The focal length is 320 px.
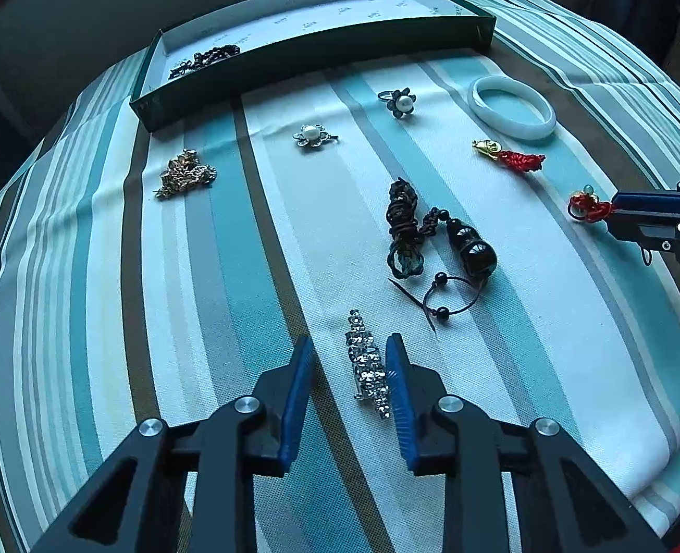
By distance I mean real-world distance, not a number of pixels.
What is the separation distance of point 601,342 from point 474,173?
0.118 metres

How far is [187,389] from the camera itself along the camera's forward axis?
0.130 meters

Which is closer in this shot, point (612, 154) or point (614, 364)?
point (614, 364)

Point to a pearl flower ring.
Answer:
(398, 103)

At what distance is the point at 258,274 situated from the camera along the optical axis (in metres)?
0.152

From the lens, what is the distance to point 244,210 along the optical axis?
16.9 cm

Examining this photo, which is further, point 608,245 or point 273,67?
point 273,67

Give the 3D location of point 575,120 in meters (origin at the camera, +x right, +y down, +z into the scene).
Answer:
(0.188, -0.124, 0.182)

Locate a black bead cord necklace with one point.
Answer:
(455, 247)

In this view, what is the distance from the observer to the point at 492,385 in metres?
0.119

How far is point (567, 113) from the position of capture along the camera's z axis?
0.186m

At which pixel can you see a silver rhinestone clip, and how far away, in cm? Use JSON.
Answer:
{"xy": [367, 372], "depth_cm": 12.3}

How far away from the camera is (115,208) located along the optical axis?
0.184m

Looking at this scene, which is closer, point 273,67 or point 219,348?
point 219,348

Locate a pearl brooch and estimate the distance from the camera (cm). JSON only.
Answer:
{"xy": [312, 136], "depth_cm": 18.2}

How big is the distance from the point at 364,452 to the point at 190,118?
0.259 m

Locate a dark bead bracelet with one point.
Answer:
(204,59)

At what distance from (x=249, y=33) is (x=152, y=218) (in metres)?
0.266

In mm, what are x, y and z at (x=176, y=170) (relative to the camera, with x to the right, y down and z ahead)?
(-104, -66, 177)

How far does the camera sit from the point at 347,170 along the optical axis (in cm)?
17.4

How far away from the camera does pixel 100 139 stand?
0.757ft

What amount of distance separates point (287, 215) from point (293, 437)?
0.384 ft

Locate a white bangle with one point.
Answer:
(513, 107)
